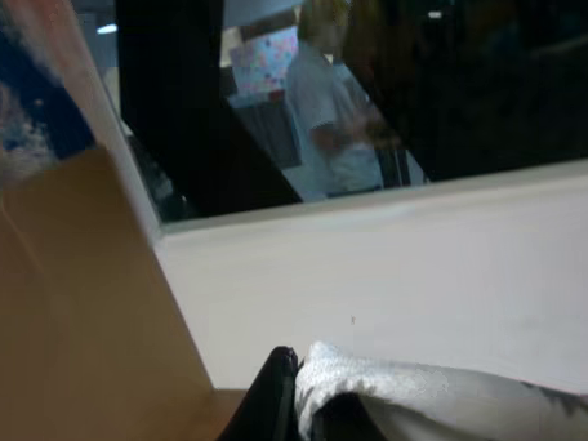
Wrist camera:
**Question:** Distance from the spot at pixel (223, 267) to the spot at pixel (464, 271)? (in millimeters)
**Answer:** From the spot at pixel (464, 271) to the spot at pixel (223, 267) it is 411 mm.

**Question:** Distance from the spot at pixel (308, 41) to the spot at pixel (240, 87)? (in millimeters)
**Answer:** From the spot at pixel (240, 87) to the spot at pixel (308, 41) it is 131 mm.

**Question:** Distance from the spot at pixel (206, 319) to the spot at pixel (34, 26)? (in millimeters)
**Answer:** From the spot at pixel (34, 26) to the spot at pixel (206, 319) it is 581 mm.

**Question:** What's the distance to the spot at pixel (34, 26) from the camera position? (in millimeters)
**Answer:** The distance from the camera to the spot at pixel (34, 26) is 642 mm.

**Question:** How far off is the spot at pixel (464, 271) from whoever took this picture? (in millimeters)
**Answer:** The range from the camera to the spot at pixel (464, 271) is 646 mm.

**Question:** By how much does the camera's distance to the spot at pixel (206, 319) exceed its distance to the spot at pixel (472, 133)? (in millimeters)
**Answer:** With the spot at pixel (472, 133) set to zero depth, the spot at pixel (206, 319) sits at 232 mm.

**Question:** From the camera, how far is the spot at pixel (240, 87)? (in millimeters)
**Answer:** The camera's distance to the spot at pixel (240, 87) comes out to 675 mm.

